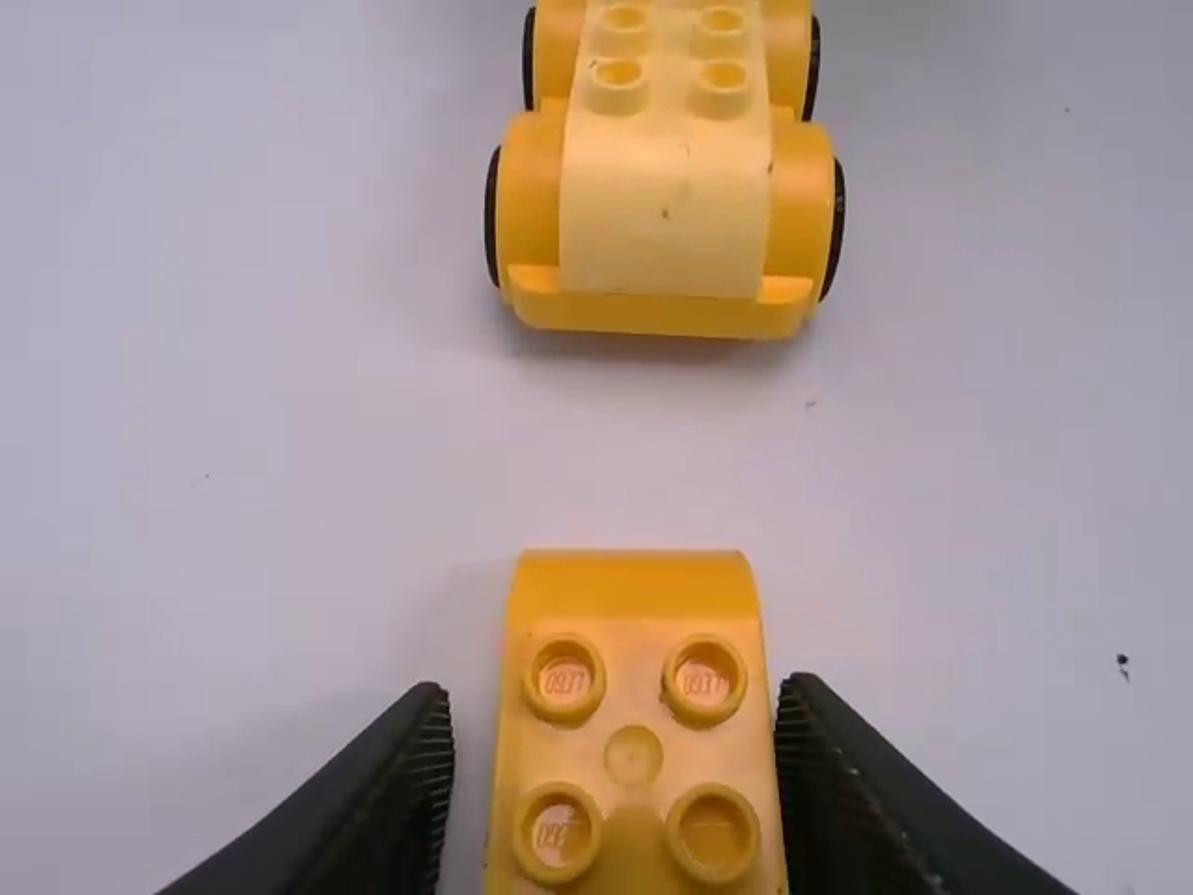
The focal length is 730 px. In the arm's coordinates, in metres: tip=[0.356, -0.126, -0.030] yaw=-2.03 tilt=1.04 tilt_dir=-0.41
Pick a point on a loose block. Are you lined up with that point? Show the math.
Loose block: at (634, 757)
Spot straight below the gripper: (616, 718)
Error right in the image ≈ 0.004 m
Error up in the image ≈ -0.007 m
Image right, in the arm's axes = (cos(yaw), sin(yaw)) = (cos(-2.03), sin(-2.03)) = (-0.443, -0.896)
Image up, in the arm's axes = (-sin(yaw), cos(yaw)) = (0.896, -0.443)
Move = error right · image right + error up · image up = 0.004 · (-0.443, -0.896) + (-0.007) · (0.896, -0.443) = (-0.008, 0.000) m
New position = tip + move = (0.356, -0.126) + (-0.008, 0.000) = (0.348, -0.126) m
Distance to move = √((-0.008)² + 0.000²) = 0.008 m
Lined up (within 0.02 m)? 0.008 < 0.02, so yes
